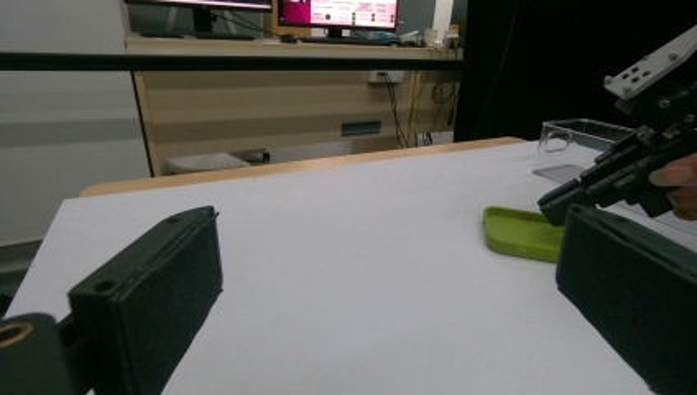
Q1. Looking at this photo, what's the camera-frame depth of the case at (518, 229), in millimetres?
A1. approx. 357 millimetres

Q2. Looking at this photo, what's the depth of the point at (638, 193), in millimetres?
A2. approx. 284 millimetres

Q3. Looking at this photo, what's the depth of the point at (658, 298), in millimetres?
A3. approx. 66 millimetres

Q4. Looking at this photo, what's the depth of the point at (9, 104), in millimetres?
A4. approx. 1097 millimetres

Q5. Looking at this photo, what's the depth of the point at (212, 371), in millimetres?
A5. approx. 198 millimetres

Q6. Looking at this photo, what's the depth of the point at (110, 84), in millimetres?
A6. approx. 1189 millimetres

